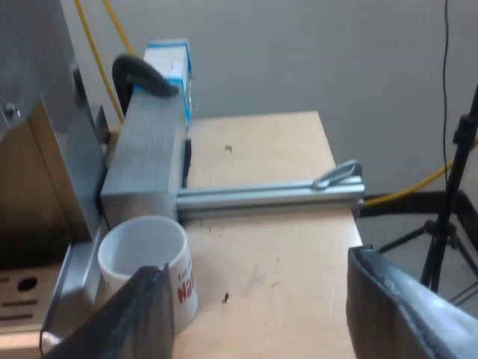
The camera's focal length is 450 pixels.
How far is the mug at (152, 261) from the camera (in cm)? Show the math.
Physical size ≈ 10.6 cm
Edges: (108, 233), (196, 290)
Apparent size = √((196 - 108)² + (290 - 233)²) = 105 px
Distance from the camera = focal length · physical size / apparent size = 450 · 10.6 / 105 = 45.4 cm
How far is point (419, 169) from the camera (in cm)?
160.6
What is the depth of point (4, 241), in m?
0.491
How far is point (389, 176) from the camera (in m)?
1.621
